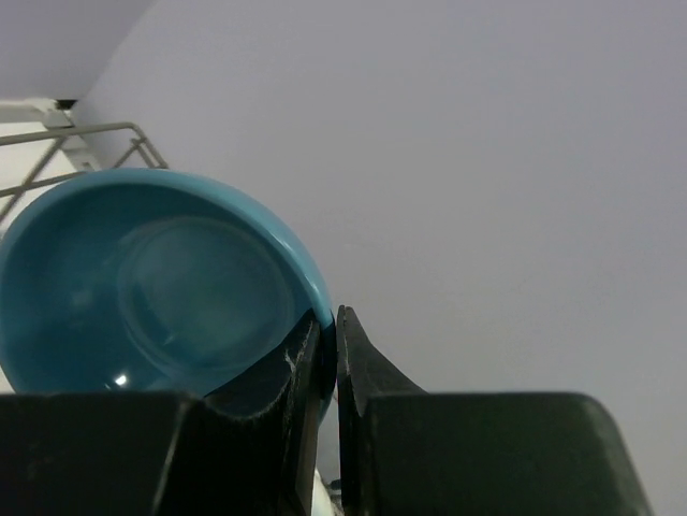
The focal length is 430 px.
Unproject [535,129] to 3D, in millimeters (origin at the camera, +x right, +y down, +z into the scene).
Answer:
(154, -107, 342)

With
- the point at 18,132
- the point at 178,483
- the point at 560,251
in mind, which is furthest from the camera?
the point at 18,132

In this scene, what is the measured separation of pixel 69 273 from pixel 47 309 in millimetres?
15

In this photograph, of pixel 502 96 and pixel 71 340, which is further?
pixel 502 96

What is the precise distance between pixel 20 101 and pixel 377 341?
0.43 meters

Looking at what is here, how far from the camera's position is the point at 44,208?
12.9 centimetres

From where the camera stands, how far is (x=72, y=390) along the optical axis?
16.0cm

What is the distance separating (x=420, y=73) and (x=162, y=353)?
0.985ft

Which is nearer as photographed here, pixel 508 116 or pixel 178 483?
pixel 178 483

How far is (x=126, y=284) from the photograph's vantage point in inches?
6.77

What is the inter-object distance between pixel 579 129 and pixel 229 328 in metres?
0.31

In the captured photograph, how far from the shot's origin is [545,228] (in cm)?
36.3

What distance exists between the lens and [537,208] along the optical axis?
36.0 cm

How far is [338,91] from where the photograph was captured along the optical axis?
1.265ft

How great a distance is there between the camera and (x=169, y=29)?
1.380ft

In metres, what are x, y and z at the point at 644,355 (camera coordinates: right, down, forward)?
(0.261, 0.082, 0.366)

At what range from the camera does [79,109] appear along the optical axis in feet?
1.57
